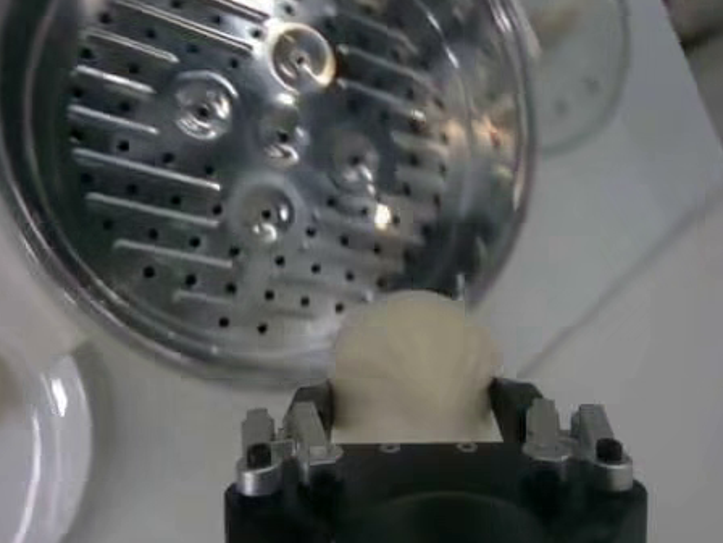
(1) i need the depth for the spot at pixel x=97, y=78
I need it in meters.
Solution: It's about 0.31 meters away.
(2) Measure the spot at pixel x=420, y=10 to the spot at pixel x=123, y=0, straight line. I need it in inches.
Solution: approx 7 inches
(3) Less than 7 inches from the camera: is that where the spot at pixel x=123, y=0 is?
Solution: No
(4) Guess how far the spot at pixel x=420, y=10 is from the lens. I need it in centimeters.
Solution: Its depth is about 37 centimeters.
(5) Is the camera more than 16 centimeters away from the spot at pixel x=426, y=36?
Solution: Yes
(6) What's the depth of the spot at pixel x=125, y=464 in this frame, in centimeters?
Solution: The camera is 46 centimeters from the spot at pixel x=125, y=464.
